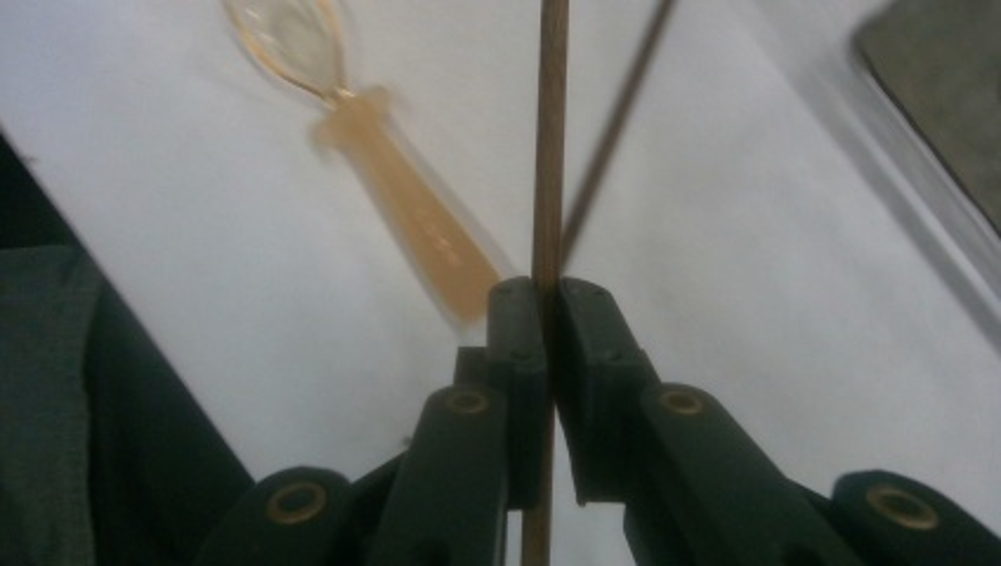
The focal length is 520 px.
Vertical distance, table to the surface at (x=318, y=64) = 0.0 cm.
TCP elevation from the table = 5.3 cm.
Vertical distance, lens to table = 16.5 cm.
